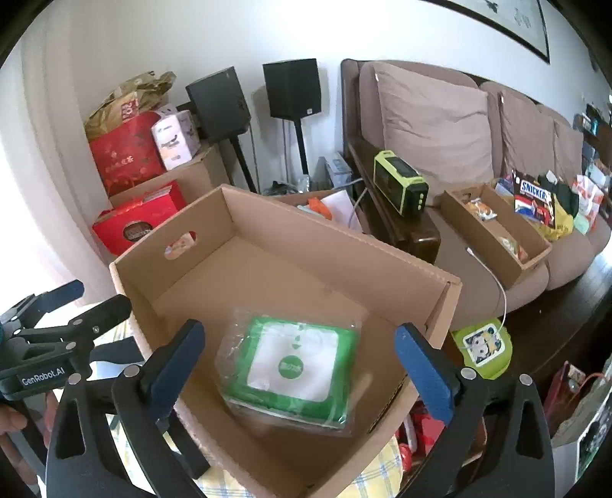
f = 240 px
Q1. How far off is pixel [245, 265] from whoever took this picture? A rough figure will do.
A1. 39cm

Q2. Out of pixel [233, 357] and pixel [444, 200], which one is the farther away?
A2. Pixel [444, 200]

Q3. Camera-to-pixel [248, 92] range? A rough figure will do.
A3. 77cm

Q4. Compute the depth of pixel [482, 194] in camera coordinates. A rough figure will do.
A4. 65cm

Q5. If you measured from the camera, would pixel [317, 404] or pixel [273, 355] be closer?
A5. Pixel [317, 404]

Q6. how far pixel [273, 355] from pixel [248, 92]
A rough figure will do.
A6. 94cm

